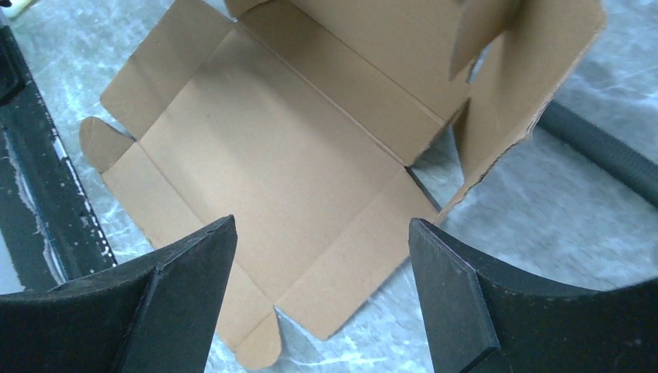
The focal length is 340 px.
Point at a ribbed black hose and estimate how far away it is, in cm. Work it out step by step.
Location: (625, 163)
Edge pixels: (597, 164), (615, 138)
Span in the image = sqrt((615 - 597)^2 + (164 - 138)^2) = 32 px
Physical span ≈ 2.4 cm
Distance from the camera = focal length * physical span / span in the image = 340 * 2.4 / 32 = 25.5 cm
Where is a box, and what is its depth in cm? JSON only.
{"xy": [282, 106], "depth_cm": 36.0}
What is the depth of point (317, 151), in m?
0.341
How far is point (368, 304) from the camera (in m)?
0.306
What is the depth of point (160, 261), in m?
0.093
